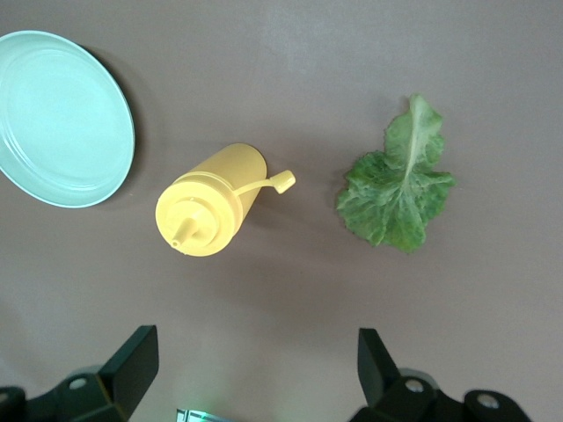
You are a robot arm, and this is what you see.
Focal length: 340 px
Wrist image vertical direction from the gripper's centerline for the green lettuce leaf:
up
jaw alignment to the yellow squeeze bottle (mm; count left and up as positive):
46, 52
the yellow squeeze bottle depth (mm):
243
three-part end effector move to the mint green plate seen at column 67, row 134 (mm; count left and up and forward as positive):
252, 126, 269
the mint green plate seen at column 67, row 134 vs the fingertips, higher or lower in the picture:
higher
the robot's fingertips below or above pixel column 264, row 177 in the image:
below
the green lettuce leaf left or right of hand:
right
